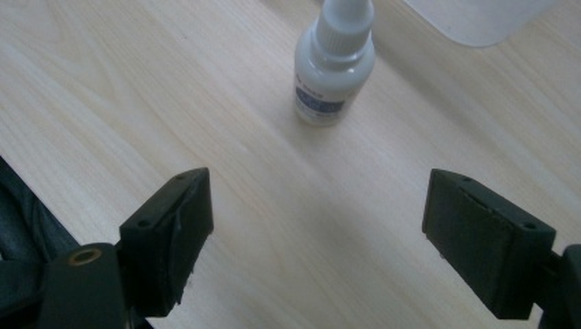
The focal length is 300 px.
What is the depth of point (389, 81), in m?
0.16
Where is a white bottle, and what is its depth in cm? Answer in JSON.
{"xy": [336, 51], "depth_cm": 10.0}
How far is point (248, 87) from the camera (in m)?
0.16
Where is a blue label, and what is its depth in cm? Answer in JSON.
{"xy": [324, 106], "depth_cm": 12.7}
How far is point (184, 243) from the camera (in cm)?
7.6
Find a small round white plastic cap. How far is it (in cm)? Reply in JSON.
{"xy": [345, 17], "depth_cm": 8.8}
